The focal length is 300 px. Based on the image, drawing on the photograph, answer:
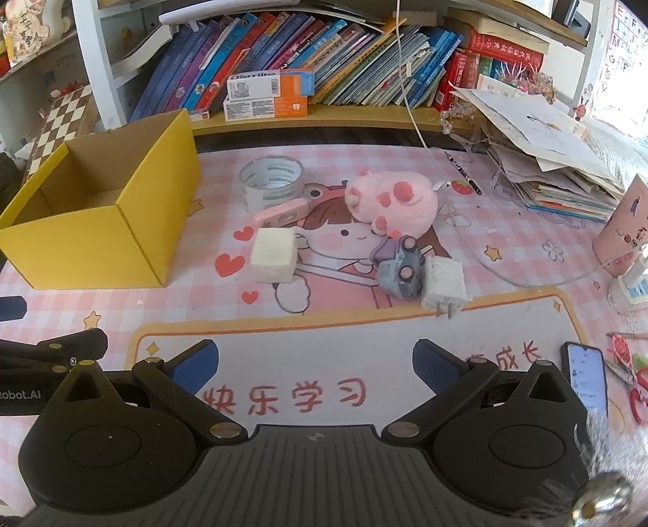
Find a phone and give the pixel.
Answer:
[587,377]

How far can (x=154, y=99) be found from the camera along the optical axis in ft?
1.519

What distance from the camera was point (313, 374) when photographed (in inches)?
9.77

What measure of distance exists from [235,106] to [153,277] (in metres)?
0.334

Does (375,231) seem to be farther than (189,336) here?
Yes

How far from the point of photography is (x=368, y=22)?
1.324 ft

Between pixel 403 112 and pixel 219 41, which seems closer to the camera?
pixel 219 41

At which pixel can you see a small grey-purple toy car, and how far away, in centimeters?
(399, 264), 27.1 centimeters

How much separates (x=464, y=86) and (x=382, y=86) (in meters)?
0.181

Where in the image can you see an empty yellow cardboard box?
(81,247)

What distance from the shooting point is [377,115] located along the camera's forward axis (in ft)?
1.628

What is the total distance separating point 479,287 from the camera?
30.4cm

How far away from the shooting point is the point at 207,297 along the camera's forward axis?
0.970ft

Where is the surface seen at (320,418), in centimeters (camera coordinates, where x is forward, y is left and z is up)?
(22.4, -0.5, -12.0)

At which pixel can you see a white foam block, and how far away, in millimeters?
[273,254], 296 millimeters

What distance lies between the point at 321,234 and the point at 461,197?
230 millimetres

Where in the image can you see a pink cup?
(624, 231)

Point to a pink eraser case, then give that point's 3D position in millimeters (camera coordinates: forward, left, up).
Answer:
(282, 211), at (344, 38, 68)

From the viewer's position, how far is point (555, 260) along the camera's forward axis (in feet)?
1.089

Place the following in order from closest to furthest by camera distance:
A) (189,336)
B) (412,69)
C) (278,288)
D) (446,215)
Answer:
(189,336) → (278,288) → (446,215) → (412,69)

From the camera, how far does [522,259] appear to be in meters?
0.331

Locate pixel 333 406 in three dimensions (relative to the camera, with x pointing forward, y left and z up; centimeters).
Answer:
(23.0, -1.6, -11.2)

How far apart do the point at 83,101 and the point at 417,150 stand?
2.136 ft
